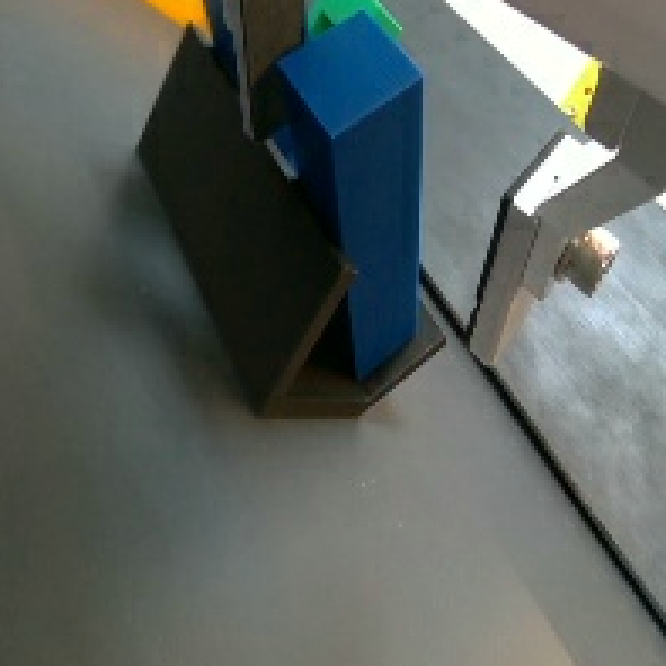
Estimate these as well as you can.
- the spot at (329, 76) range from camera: 0.14m
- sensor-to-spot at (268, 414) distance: 0.18m
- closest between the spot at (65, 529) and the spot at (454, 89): the spot at (65, 529)
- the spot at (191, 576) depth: 0.12m
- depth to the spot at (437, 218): 0.43m
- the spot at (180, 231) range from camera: 0.21m
